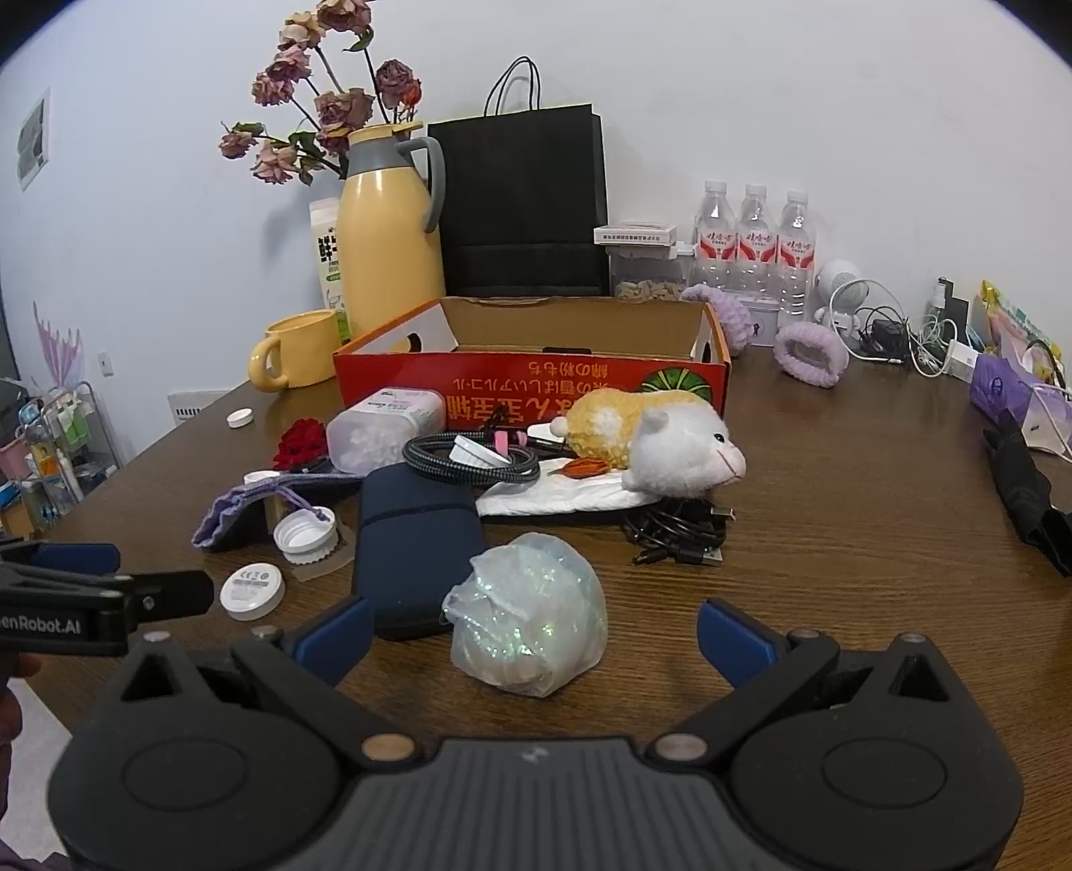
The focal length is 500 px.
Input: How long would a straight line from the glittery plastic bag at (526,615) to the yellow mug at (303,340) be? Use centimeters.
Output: approx. 50 cm
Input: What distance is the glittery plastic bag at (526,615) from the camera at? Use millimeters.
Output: approx. 173 mm
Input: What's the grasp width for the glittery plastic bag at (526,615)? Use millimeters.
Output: approx. 65 mm
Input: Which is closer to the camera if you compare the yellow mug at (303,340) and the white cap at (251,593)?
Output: the white cap
